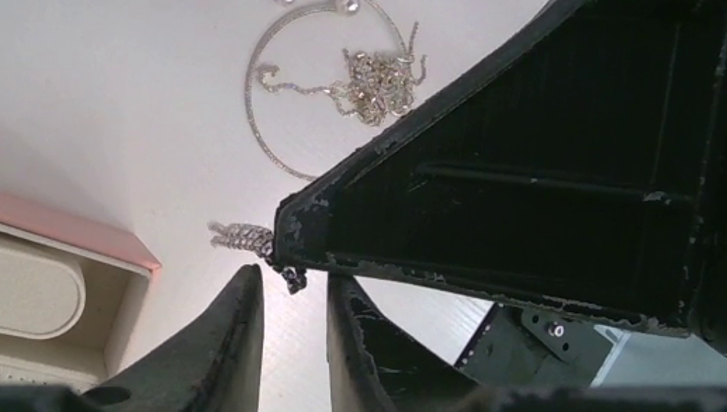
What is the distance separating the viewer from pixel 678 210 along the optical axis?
0.112 meters

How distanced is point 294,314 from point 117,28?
19.1 cm

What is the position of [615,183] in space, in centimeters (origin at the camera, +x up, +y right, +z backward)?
(0.4, 4.7, -11.9)

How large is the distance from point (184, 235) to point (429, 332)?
0.598 ft

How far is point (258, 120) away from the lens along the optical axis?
0.341 m

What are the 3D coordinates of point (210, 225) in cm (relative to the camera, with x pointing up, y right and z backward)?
(-1.1, -8.7, -33.4)

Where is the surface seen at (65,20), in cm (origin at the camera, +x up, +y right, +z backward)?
(9.3, -14.9, -28.6)

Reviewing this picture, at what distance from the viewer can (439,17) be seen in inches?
15.38

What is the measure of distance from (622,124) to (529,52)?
0.022 m

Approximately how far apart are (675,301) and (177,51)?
27.4cm

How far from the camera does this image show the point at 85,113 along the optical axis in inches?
11.64

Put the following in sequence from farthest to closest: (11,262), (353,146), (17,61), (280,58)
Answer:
(353,146), (280,58), (17,61), (11,262)

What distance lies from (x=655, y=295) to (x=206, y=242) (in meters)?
0.261

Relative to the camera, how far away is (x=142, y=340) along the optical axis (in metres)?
0.322

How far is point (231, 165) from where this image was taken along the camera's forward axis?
336mm

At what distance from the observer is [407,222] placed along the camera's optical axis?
0.419 feet

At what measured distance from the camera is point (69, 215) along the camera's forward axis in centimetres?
28.7

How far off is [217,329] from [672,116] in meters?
0.089

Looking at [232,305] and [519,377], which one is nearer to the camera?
[232,305]

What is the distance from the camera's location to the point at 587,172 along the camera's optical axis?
4.73 inches

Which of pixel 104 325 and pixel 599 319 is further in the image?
pixel 104 325

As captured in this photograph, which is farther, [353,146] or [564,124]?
[353,146]

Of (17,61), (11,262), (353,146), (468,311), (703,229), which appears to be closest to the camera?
(703,229)
